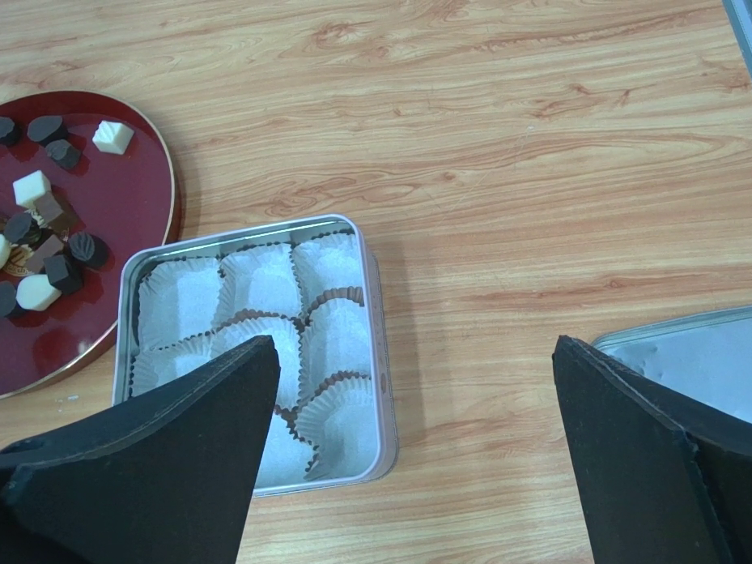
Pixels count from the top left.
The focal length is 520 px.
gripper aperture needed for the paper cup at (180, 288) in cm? Looks like 6.1 cm.
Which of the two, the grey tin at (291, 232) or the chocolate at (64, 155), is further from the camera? the chocolate
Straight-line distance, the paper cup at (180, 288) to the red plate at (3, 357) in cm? Somewhere around 17.7 cm.
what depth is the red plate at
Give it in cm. Its depth is about 43.3 cm.
